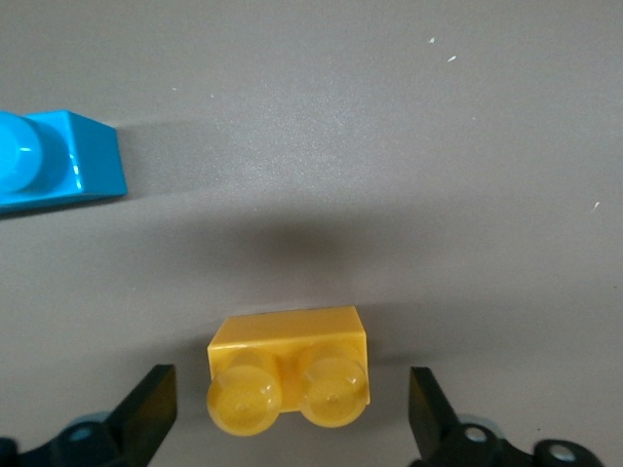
**Question:** The yellow block is how far from the camera?
**Answer:** 6.1in

**Question:** The blue brick is how far from the camera?
**Answer:** 5.3in

**Question:** Horizontal and vertical move so the jaws point at the blue brick?
**Answer:** Left by 3.2in; up by 3.4in

